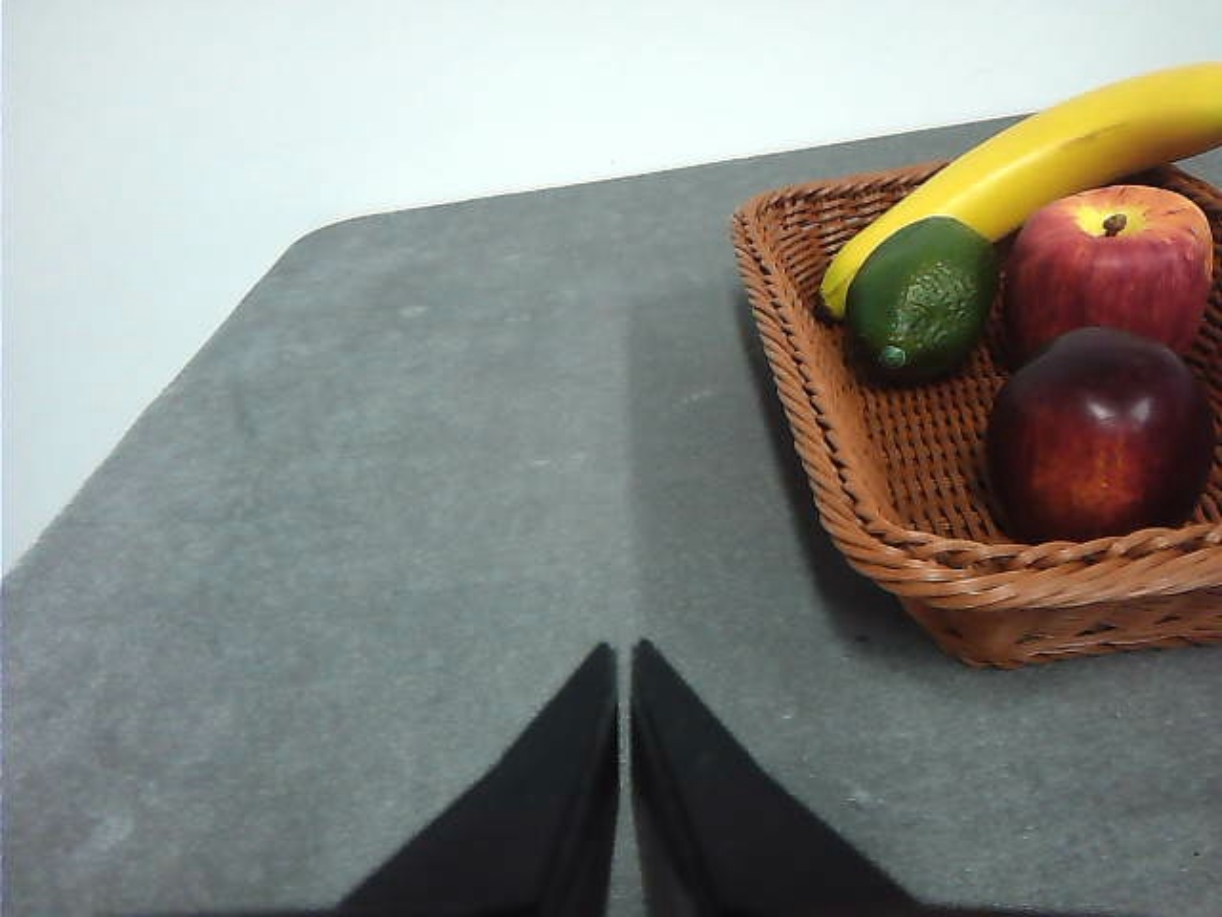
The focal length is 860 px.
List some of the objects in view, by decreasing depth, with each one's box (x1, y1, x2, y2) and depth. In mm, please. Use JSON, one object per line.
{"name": "yellow banana", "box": [821, 61, 1222, 317], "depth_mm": 370}
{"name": "green avocado", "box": [846, 216, 1001, 382], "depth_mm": 335}
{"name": "brown wicker basket", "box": [731, 162, 1222, 667], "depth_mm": 319}
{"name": "red apple", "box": [1002, 185, 1212, 365], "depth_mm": 298}
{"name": "red apple", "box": [985, 327, 1214, 543], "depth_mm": 245}

